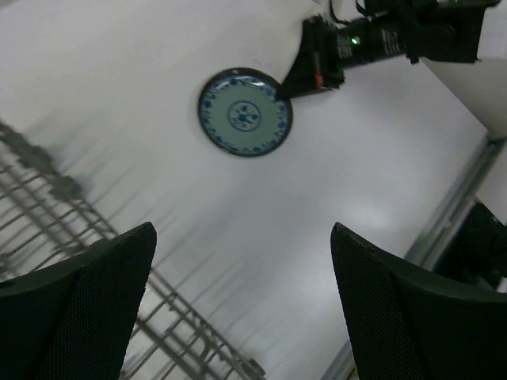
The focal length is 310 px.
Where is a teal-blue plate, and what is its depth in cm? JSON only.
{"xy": [242, 118], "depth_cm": 49.1}
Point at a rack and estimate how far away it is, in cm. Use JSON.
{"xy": [50, 223], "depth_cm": 38.9}
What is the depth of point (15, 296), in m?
0.065
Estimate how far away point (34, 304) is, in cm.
6.8
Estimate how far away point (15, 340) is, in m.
0.063
